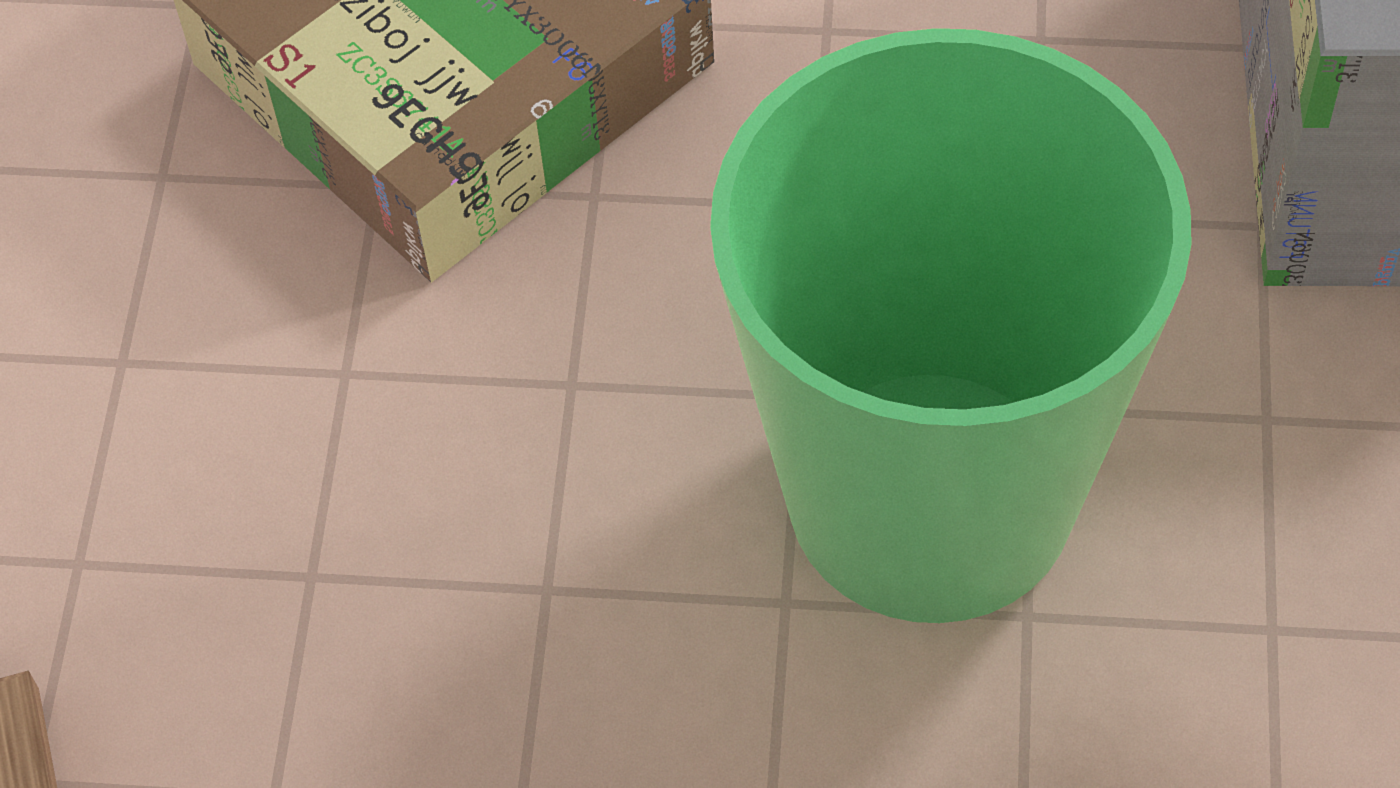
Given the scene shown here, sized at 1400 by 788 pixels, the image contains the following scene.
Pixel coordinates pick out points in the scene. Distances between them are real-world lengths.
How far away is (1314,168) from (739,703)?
0.487 feet

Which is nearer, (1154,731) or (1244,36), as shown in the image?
(1154,731)

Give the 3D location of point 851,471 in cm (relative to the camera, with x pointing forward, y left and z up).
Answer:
(47.4, -2.6, -1.3)

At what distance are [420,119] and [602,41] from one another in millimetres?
41

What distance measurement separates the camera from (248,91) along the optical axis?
1.932ft

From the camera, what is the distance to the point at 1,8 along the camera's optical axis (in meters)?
0.62

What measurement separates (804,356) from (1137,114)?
0.286 ft

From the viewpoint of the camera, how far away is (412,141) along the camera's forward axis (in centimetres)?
56.2

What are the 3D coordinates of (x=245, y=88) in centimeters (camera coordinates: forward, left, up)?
(58.9, 9.5, 6.4)

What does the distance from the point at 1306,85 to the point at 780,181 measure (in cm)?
10.3

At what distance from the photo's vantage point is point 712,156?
591 mm

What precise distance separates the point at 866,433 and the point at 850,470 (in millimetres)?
19

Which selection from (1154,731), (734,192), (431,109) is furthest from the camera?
(431,109)

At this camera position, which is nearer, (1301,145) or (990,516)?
(990,516)

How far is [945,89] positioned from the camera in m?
0.49

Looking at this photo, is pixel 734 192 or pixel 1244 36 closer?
pixel 734 192

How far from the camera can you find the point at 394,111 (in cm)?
56.6

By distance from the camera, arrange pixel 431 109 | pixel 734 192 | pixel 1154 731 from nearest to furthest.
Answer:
pixel 734 192 < pixel 1154 731 < pixel 431 109

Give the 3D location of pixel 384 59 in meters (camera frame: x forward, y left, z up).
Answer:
(0.573, 0.064, 0.068)

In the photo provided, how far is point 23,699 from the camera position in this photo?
0.52 metres

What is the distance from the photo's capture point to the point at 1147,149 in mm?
473

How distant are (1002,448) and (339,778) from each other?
14.7 cm

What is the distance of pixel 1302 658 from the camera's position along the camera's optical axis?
527mm
